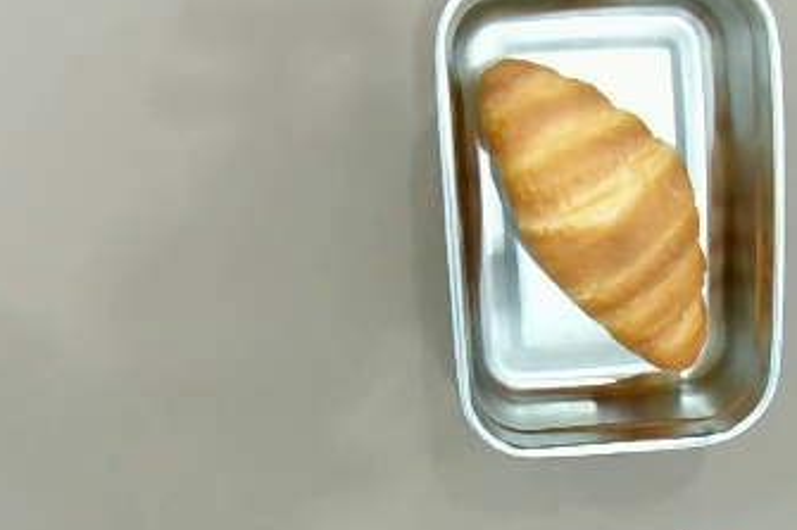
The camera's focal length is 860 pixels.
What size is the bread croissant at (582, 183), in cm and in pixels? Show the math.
Real size ≈ 12.7 cm
Edge pixels: (480, 82), (706, 307)
Size in pixels = √((706 - 480)² + (307 - 82)²) = 319 px
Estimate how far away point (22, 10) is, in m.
0.344
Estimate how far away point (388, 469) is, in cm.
39.5
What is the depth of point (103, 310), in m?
0.381
